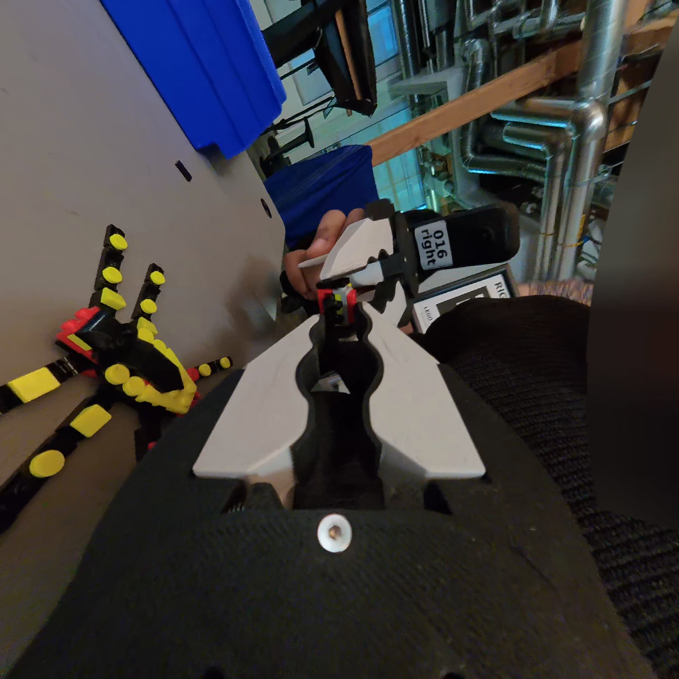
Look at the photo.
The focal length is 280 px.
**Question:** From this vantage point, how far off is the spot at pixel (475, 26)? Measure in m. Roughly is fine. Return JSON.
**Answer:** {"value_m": 3.01}

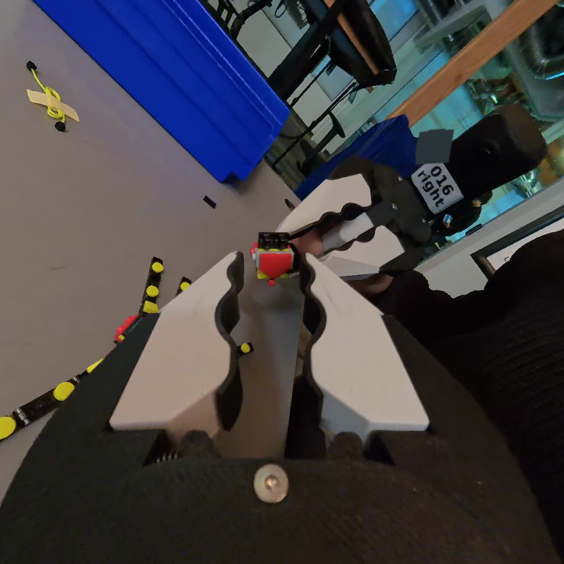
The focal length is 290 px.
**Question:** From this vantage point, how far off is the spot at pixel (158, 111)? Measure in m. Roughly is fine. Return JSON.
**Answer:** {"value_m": 0.35}

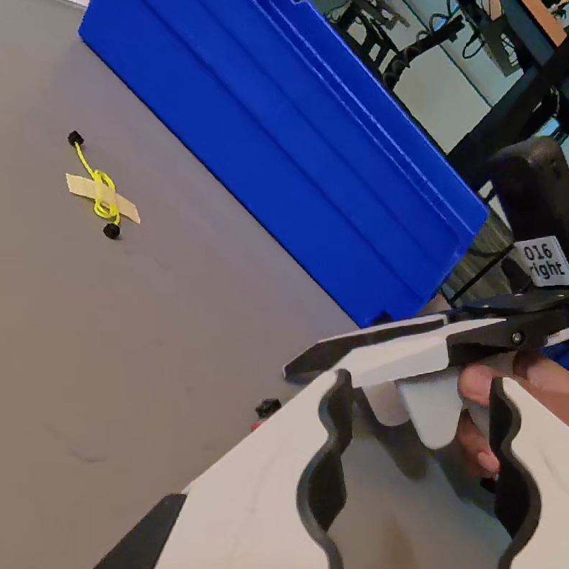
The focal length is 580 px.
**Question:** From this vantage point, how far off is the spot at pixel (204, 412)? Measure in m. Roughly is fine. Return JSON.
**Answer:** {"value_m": 0.27}

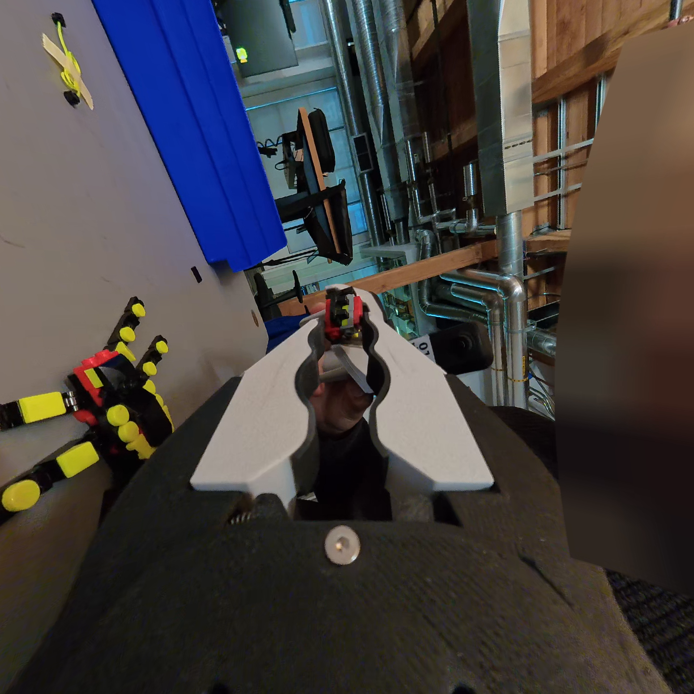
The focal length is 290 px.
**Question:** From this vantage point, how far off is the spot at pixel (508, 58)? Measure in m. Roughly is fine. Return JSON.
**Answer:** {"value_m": 2.09}

